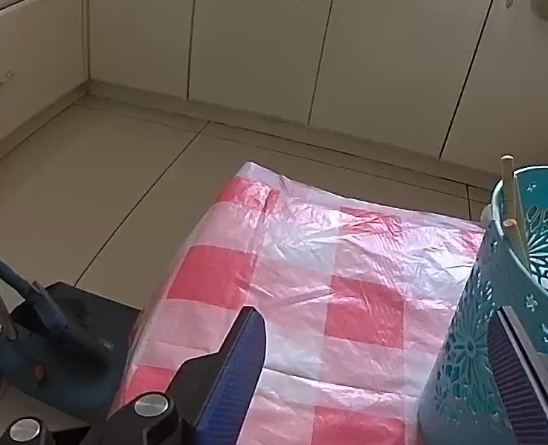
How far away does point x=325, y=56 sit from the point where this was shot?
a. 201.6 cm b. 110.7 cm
b. 110.7 cm
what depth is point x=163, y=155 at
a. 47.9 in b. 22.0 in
a. 47.9 in
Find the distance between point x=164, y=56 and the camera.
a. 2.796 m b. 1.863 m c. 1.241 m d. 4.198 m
c. 1.241 m
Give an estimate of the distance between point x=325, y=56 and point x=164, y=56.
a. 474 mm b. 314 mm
a. 474 mm
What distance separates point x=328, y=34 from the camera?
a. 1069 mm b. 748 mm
a. 1069 mm
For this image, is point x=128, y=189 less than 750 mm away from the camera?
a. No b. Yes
a. No
